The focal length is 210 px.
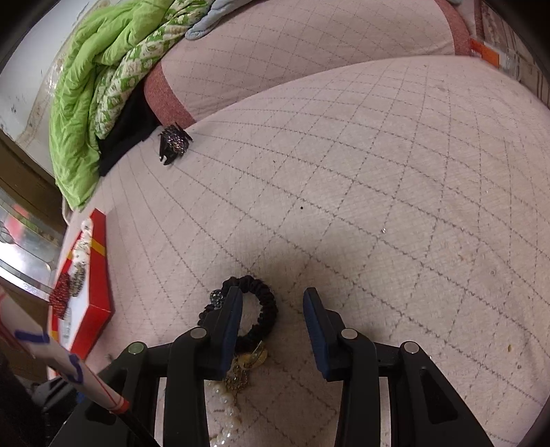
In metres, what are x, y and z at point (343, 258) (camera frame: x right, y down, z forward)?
(0.043, 0.021, 0.128)

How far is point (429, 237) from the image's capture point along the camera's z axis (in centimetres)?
10.9

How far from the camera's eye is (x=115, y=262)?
0.235m

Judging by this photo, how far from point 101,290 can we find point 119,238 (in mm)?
98

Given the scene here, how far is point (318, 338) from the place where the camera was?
0.256ft

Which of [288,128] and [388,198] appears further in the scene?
[288,128]

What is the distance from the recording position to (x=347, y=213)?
142mm

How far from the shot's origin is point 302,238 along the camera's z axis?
0.146 metres

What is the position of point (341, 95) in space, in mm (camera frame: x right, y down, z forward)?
(84, -163, 224)

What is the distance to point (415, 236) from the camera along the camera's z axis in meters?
0.114

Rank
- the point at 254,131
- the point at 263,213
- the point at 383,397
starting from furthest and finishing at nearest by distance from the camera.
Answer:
the point at 254,131, the point at 263,213, the point at 383,397

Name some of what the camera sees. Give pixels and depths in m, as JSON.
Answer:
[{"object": "red box", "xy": [99, 276], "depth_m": 0.202}, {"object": "black scrunchie", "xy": [267, 304], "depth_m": 0.124}]

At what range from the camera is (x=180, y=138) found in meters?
0.285

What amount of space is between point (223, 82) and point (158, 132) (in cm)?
22.8

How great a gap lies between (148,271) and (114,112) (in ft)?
1.480

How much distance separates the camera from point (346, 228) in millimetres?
137

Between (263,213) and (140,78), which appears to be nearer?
(263,213)

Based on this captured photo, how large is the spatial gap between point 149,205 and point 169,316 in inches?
6.78
